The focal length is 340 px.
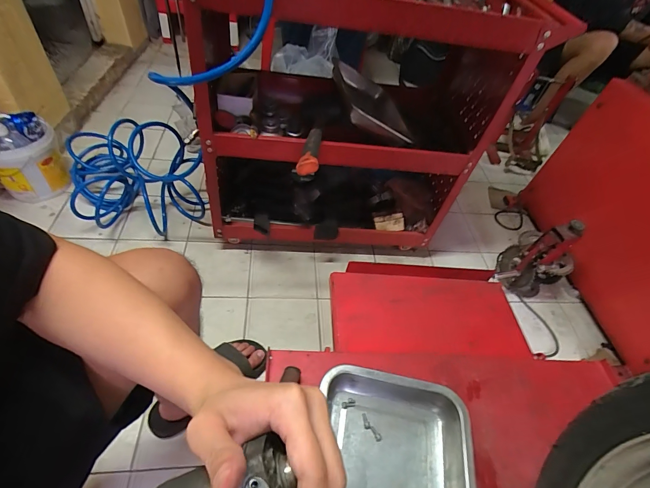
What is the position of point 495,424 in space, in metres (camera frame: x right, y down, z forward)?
(0.259, 0.274, 0.516)

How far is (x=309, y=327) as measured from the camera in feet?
3.094

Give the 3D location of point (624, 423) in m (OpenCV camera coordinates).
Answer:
(0.301, 0.180, 0.342)

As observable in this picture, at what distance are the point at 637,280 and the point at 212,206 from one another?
1244mm

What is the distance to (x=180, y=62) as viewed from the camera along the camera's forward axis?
0.699 metres

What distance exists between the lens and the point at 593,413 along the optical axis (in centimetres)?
37.4

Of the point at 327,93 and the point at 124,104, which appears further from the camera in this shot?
the point at 124,104

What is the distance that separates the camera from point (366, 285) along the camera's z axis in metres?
0.664

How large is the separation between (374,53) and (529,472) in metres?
2.391

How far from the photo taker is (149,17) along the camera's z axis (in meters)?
1.861

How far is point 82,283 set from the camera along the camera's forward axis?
0.301m

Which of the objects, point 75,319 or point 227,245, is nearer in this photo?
point 75,319

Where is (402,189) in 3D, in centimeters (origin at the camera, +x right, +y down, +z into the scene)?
(24.1, -16.9, 105.4)

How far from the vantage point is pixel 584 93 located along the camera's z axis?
185.5 centimetres

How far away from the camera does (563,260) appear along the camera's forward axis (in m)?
1.011

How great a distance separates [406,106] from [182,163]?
71.8cm

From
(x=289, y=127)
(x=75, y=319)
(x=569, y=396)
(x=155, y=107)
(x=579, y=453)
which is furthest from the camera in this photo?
(x=155, y=107)

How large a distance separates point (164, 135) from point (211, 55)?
1.188ft

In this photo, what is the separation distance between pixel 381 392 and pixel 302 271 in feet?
1.886

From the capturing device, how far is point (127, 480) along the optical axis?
2.180ft

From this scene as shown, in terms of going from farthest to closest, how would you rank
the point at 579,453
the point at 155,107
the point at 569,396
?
the point at 155,107 > the point at 569,396 > the point at 579,453

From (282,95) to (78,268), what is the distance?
0.975 meters
